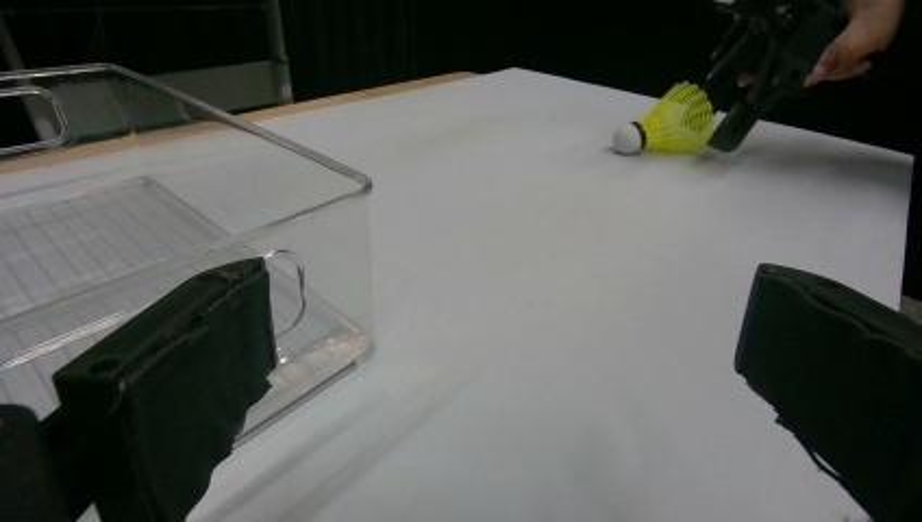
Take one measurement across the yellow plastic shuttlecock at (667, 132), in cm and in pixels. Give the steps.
Physical span ≈ 5.5 cm
Edge pixels: (650, 108), (684, 154)
Apparent span = √((684 − 650)² + (154 − 108)²) = 57 px
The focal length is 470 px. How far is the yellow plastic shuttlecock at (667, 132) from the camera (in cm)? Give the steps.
Depth = focal length × physical span / apparent span = 470 × 5.5 / 57 = 45.4 cm
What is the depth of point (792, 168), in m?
0.43
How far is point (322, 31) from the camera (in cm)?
114.4
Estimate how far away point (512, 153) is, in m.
0.41
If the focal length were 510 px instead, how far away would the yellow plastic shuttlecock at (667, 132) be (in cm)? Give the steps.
Depth = focal length × physical span / apparent span = 510 × 5.5 / 57 = 49.2 cm
